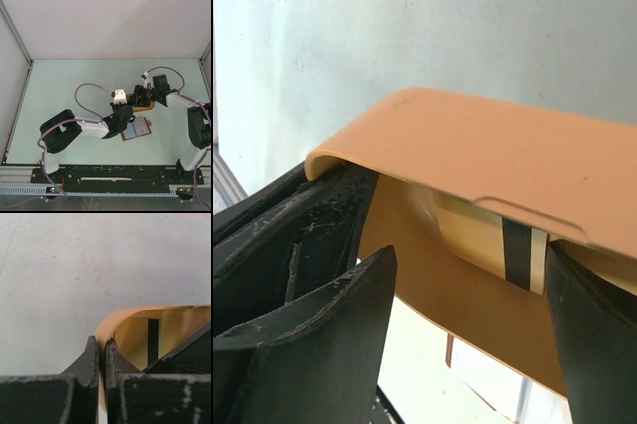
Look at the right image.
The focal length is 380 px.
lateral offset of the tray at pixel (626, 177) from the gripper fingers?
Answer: I'd say 38 mm to the right.
